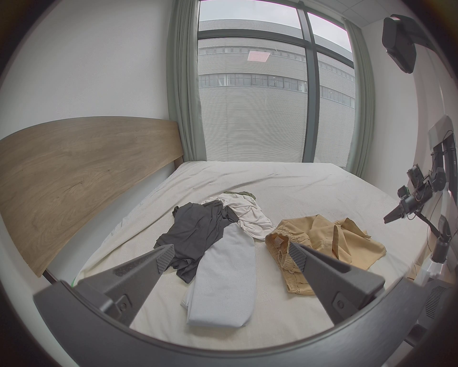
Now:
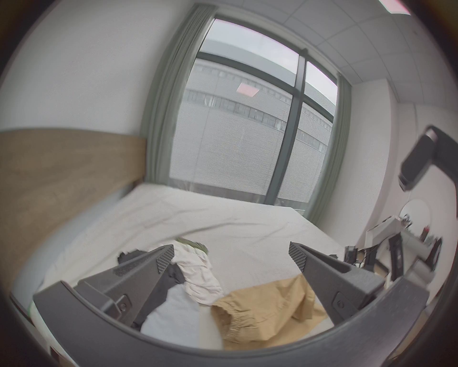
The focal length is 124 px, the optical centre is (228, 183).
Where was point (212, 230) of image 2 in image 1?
[256, 184]
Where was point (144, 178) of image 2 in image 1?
[184, 157]
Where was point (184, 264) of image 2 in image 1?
[235, 205]
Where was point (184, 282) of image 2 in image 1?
[237, 220]
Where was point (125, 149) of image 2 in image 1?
[162, 133]
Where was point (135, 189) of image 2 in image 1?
[179, 167]
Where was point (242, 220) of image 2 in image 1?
[283, 175]
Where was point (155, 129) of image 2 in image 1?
[183, 112]
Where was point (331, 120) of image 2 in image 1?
[353, 68]
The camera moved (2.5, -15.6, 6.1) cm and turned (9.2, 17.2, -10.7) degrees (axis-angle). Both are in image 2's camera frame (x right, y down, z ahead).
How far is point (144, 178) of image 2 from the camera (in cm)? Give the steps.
Match in image 1: (184, 157)
Lens distortion: too large to triangulate
Depth by eye ≈ 116.9 cm
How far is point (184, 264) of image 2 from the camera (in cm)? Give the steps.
Match in image 1: (235, 205)
Lens distortion: too large to triangulate
Depth by eye ≈ 42.1 cm
